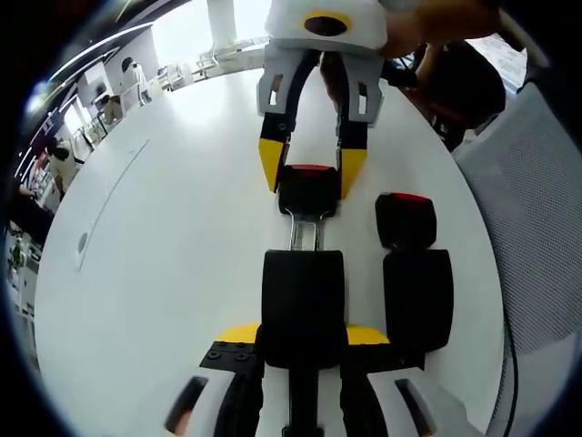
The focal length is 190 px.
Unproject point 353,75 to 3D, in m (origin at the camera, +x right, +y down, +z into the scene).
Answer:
(0.042, -0.122, 0.110)

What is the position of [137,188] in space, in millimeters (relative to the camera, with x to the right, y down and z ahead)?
(-219, -57, 187)

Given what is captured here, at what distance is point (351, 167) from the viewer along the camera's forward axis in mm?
151

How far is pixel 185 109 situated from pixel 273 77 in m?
0.341

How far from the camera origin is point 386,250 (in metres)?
0.147

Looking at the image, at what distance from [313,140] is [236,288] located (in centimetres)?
18.4

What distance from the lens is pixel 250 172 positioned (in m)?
0.189

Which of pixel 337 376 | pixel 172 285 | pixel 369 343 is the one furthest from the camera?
pixel 172 285

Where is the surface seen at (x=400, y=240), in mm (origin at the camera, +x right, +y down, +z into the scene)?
(76, 7, 131)

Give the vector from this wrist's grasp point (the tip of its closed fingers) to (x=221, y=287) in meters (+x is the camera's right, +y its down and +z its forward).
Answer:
(-0.062, -0.017, 0.015)

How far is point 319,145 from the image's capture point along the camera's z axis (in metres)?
0.211

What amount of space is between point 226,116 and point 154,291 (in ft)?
0.918

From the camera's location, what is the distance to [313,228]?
0.513 feet

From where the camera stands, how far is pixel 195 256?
14.2 cm

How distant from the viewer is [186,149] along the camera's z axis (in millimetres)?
220

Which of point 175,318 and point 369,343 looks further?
point 175,318

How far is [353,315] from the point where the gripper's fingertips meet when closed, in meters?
0.034

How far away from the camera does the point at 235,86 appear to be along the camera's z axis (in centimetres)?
35.5

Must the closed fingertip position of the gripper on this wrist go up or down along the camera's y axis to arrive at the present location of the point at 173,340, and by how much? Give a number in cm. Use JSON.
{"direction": "down", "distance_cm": 2.3}

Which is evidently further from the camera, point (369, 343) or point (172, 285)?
point (172, 285)

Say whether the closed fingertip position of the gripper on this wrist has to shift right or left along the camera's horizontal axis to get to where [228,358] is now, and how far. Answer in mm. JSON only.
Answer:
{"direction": "left", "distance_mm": 34}

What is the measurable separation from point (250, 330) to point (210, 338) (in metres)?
0.044

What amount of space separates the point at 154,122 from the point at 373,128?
0.471 meters

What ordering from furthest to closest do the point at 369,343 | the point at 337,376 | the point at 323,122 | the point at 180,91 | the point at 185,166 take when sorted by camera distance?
the point at 180,91, the point at 323,122, the point at 185,166, the point at 337,376, the point at 369,343

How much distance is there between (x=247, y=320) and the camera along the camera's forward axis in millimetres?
121
